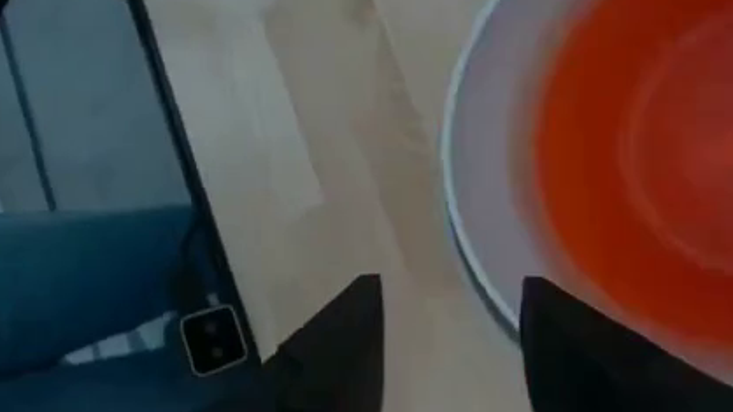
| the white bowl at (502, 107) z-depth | 0.200 m. |
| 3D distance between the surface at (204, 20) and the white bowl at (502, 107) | 0.293 m. |
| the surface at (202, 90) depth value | 0.433 m. |
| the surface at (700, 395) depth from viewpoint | 0.059 m. |
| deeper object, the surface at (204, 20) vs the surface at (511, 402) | The surface at (204, 20). |
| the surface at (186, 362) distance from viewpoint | 0.401 m. |
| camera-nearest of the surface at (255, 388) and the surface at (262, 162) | The surface at (255, 388). |
